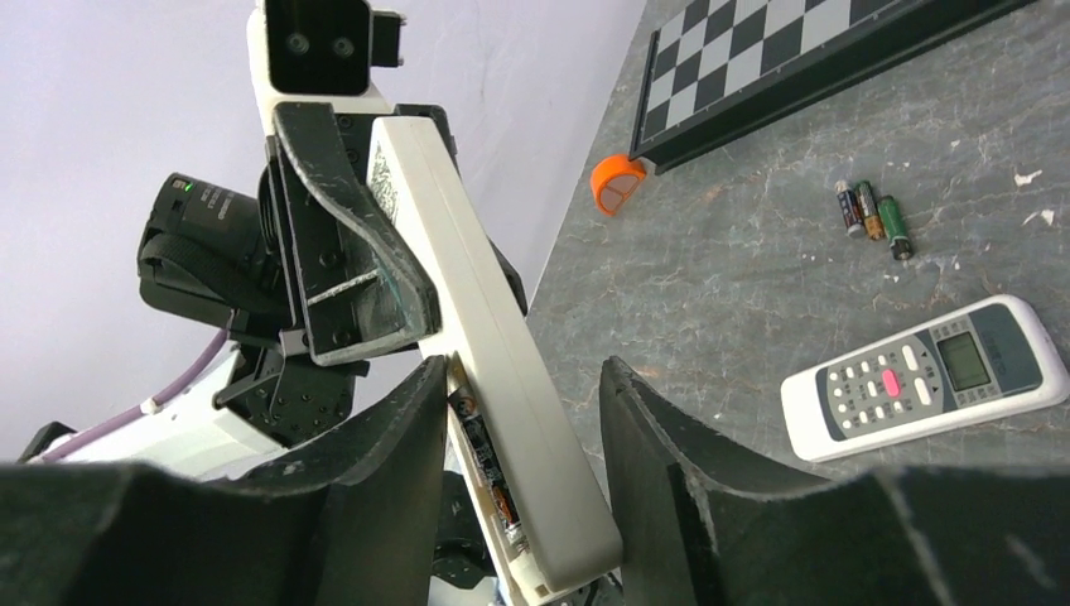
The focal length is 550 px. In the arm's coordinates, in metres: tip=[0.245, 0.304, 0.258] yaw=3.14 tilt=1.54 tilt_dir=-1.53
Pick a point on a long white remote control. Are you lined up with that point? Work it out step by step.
Long white remote control: pixel (970, 369)
Spot straight below the gripper: (526, 366)
Gap right in the image: about 0.030 m
Gap up in the image: about 0.054 m
Image right, in the arm's axes = (cos(yaw), sin(yaw)) = (cos(3.14), sin(3.14)) = (-1.000, 0.002)
Image up, in the arm's axes = (-sin(yaw), cos(yaw)) = (-0.002, -1.000)
Move = gap right * image right + gap up * image up = 0.030 * (-1.000, 0.002) + 0.054 * (-0.002, -1.000) = (-0.030, -0.054) m
New position = tip + move = (0.245, 0.304) + (-0.030, -0.054) = (0.215, 0.250) m
Length of the move = sqrt((-0.030)^2 + (-0.054)^2) = 0.062 m
Lined up (within 0.02 m)? 0.062 >= 0.02, so no
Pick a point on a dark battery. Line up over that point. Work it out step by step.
Dark battery: pixel (901, 245)
Spot straight below the gripper: (526, 366)
Gap right in the image: about 0.028 m
Gap up in the image: about 0.138 m
Image right, in the arm's axes = (cos(yaw), sin(yaw)) = (cos(3.14), sin(3.14)) = (-1.000, 0.002)
Image up, in the arm's axes = (-sin(yaw), cos(yaw)) = (-0.002, -1.000)
Move = gap right * image right + gap up * image up = 0.028 * (-1.000, 0.002) + 0.138 * (-0.002, -1.000) = (-0.028, -0.138) m
New position = tip + move = (0.245, 0.304) + (-0.028, -0.138) = (0.217, 0.166) m
Length of the move = sqrt((-0.028)^2 + (-0.138)^2) = 0.141 m
Lined up to begin with (within 0.02 m)? 0.141 >= 0.02, so no
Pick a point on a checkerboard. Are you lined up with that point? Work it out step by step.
Checkerboard: pixel (729, 41)
Spot straight below the gripper: (526, 366)
Gap right in the image: about -0.004 m
Gap up in the image: about 0.382 m
Image right, in the arm's axes = (cos(yaw), sin(yaw)) = (cos(3.14), sin(3.14)) = (-1.000, 0.002)
Image up, in the arm's axes = (-sin(yaw), cos(yaw)) = (-0.002, -1.000)
Move = gap right * image right + gap up * image up = -0.004 * (-1.000, 0.002) + 0.382 * (-0.002, -1.000) = (0.003, -0.382) m
New position = tip + move = (0.245, 0.304) + (0.003, -0.382) = (0.248, -0.078) m
Length of the move = sqrt(0.003^2 + (-0.382)^2) = 0.382 m
Lined up (within 0.02 m)? 0.382 >= 0.02, so no
